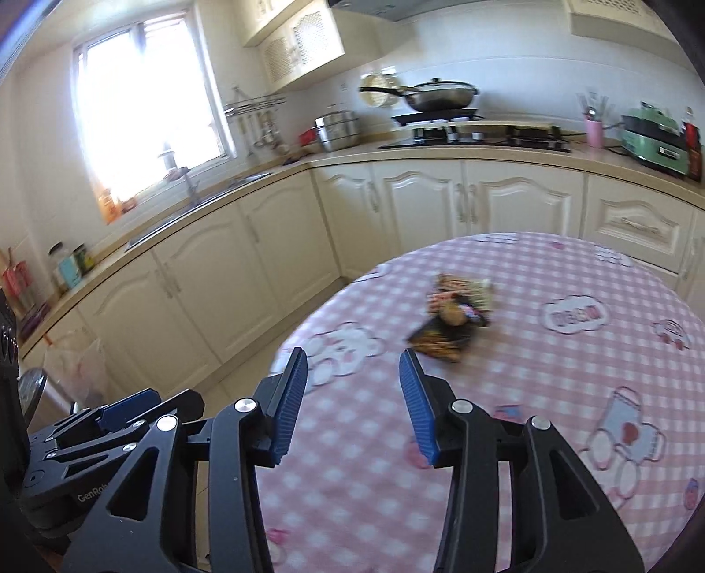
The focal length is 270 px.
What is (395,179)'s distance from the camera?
100.4cm

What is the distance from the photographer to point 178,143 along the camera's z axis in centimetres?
134.7

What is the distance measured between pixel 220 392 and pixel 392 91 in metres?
1.586

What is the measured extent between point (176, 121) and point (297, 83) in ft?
2.816

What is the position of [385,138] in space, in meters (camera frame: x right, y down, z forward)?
(0.215, -0.928, 1.517)

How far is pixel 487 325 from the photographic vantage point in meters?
0.255

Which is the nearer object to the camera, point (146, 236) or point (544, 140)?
point (544, 140)

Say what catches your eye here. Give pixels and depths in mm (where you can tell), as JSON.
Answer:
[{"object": "pink checked tablecloth", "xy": [550, 396], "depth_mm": 167}, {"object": "pan", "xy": [440, 99], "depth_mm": 871}, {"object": "green appliance", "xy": [656, 136]}, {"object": "plastic bag", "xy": [83, 366]}]

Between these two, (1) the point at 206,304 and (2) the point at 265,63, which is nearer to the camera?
(1) the point at 206,304

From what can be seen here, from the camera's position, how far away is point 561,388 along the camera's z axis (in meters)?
0.169

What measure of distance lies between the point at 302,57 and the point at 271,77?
383 millimetres

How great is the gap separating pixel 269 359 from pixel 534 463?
1387 mm

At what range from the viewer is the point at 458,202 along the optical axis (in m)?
0.873

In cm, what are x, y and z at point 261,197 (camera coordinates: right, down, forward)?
(-41.7, -41.5, 117.3)

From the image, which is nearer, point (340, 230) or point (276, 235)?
point (276, 235)

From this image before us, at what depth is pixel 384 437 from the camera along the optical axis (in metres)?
0.188

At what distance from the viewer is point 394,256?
49.74 inches

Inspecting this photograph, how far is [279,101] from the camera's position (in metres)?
1.578
